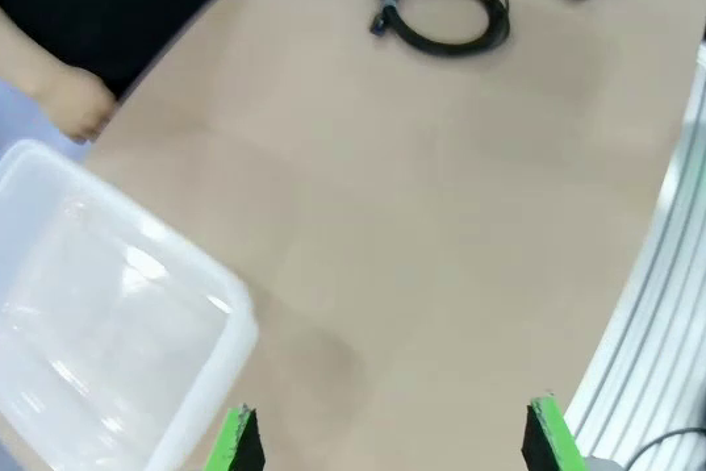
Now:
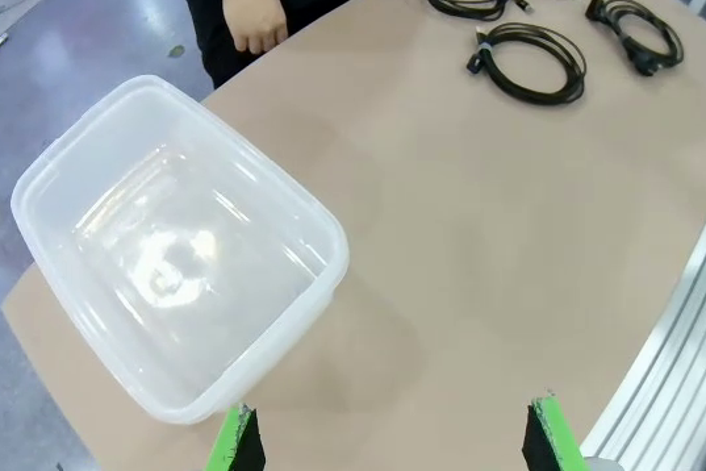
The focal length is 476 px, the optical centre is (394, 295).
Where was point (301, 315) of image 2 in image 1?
[210, 386]
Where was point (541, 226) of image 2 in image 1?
[476, 204]
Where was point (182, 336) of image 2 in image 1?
[123, 399]
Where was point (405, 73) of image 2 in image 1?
[303, 52]
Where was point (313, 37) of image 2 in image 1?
[200, 34]
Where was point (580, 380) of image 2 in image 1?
[541, 374]
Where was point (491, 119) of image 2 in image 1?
[405, 86]
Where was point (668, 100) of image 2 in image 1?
[612, 22]
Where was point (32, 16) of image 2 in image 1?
out of view
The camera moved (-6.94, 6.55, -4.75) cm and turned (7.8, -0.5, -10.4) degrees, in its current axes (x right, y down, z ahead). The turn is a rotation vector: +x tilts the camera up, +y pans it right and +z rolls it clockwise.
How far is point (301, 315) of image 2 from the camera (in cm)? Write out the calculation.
Same point in image 1: (210, 386)
Lens distortion: too large to triangulate
Estimated depth ≈ 34.7 cm
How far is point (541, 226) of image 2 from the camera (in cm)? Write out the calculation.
Same point in image 1: (476, 204)
Lens distortion: small
Corrected for the turn = (476, 204) rotated by (-7.8, 0.5, 10.4) degrees = (488, 286)
Shift in y = 286 - 226 = 60 px
Pixels from centre = 286 - 295 = -9 px
Depth = (focal length × move down - pixels from centre × move ahead) / shift = (476 × 6.55 - (-9) × (-4.75)) / 60 = (3117.8 - 42.75) / 60 = 3075.05 / 60 = 51.3 cm
